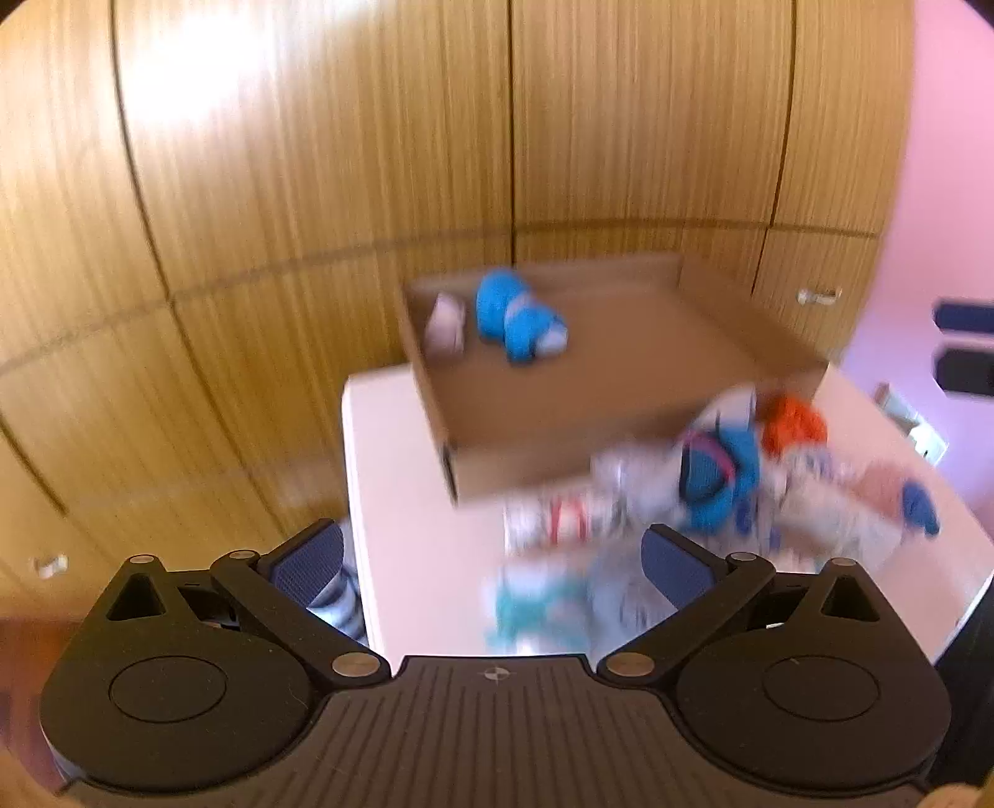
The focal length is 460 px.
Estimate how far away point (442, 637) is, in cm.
21.5
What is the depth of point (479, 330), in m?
0.403
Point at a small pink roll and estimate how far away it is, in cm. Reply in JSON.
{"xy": [446, 322], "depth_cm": 38.7}
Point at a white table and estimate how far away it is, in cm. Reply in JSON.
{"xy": [404, 497], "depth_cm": 28.5}
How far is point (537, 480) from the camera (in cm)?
27.9
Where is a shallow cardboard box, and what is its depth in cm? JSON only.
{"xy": [621, 398], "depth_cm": 34.1}
